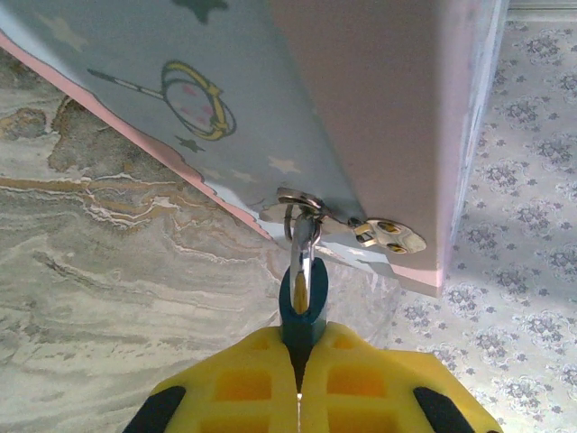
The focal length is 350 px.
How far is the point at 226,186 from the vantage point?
10.9 centimetres

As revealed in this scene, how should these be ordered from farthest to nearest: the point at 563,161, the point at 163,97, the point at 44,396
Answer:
the point at 563,161
the point at 44,396
the point at 163,97

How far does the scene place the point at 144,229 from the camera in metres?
0.12

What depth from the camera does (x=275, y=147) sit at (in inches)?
2.74

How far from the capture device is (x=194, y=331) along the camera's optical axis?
0.506 feet

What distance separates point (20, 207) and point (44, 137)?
0.02 metres

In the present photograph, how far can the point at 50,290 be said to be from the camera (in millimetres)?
94

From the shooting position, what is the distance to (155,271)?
0.407 ft

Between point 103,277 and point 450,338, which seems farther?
point 450,338

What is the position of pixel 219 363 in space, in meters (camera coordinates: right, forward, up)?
(-0.014, 0.072, -0.030)

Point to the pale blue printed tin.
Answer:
(180, 81)

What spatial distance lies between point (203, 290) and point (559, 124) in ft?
2.14

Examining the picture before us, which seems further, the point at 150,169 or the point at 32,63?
the point at 150,169

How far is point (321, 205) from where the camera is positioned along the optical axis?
0.09 m

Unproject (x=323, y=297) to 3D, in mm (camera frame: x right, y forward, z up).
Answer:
(8, 80, -18)

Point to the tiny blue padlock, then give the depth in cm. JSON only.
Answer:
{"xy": [302, 302], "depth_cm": 7.6}

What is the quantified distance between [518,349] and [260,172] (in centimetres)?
63.8

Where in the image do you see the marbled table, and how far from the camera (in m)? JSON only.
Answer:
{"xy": [108, 271], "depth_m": 0.108}

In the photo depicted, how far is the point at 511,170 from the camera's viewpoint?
586 mm
